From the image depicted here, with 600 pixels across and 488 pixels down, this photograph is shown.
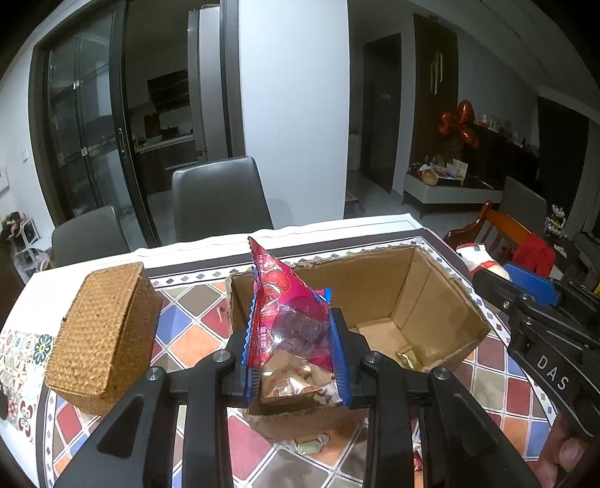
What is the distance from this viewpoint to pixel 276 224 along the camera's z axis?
4.759 feet

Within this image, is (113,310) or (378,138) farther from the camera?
(378,138)

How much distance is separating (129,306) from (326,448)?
12.88 inches

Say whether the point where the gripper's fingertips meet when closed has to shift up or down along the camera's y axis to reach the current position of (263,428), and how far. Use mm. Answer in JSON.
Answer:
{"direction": "down", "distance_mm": 93}

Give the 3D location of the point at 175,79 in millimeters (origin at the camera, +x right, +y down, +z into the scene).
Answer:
(-1684, -2420, 2155)

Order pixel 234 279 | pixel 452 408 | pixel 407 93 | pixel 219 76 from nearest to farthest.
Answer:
1. pixel 452 408
2. pixel 234 279
3. pixel 219 76
4. pixel 407 93

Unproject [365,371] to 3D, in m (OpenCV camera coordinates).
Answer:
(0.025, 0.042, 0.073)

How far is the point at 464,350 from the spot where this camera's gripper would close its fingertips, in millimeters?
154

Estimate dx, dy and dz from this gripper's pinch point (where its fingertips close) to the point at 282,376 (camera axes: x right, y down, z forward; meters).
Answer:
(-0.016, 0.102, 0.103)

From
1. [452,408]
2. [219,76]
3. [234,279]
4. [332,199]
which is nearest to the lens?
[452,408]

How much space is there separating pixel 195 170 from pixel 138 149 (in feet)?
9.01

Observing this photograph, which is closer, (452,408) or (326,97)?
(452,408)

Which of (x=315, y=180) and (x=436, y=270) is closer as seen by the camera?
(x=436, y=270)

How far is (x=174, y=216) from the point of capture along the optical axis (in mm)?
841

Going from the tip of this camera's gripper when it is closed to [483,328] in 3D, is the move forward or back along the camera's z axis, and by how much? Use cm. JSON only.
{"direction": "forward", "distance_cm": 3.2}

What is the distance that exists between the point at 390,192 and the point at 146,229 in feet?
8.77

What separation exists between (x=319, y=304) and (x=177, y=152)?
3357 millimetres

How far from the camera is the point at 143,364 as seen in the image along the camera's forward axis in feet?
0.86

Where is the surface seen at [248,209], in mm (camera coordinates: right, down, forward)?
(-201, -188, 918)

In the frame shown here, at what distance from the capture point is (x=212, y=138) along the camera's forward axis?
121.6 centimetres

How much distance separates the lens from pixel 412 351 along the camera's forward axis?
0.29 meters

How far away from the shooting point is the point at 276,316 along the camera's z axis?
9.7cm

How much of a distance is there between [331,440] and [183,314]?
31.7 centimetres

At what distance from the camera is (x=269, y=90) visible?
956 millimetres

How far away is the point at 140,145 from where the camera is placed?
2.59 meters

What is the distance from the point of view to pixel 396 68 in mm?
1827

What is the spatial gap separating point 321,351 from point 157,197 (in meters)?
3.56
